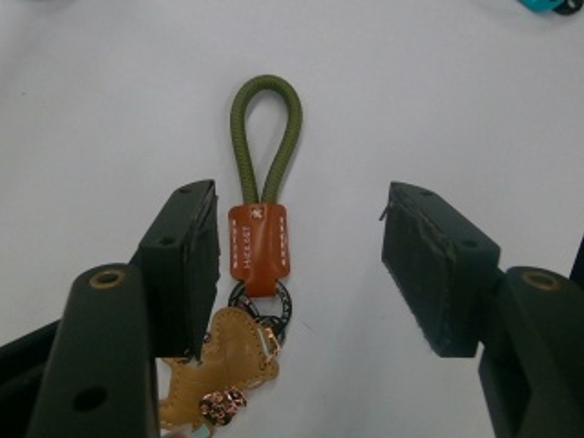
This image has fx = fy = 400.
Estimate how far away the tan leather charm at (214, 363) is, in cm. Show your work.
Actual span ≈ 4.9 cm
Opposite edges: (168, 394), (269, 328)
Span in pixels = √((269 - 168)² + (394 - 328)²) = 121 px
Distance from the camera = focal length × actual span / span in pixels = 400 × 4.9 / 121 = 16.2 cm
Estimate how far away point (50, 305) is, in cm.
16.8
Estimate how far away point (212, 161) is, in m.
0.188
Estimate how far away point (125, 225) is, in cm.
17.8
